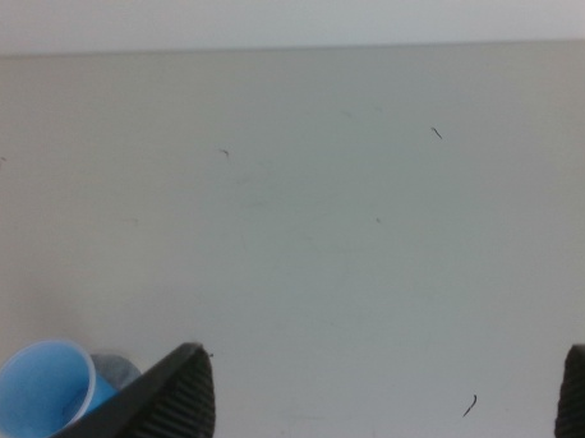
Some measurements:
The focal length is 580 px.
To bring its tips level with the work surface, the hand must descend 34.4 centimetres.
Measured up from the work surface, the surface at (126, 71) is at 3.5 centimetres.
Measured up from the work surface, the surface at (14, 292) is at 2.3 centimetres.
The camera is 46.2 centimetres above the work surface.
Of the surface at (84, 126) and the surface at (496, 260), the surface at (496, 260) is lower.
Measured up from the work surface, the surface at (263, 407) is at 0.0 centimetres.
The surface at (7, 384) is 8.3 centimetres above the work surface.
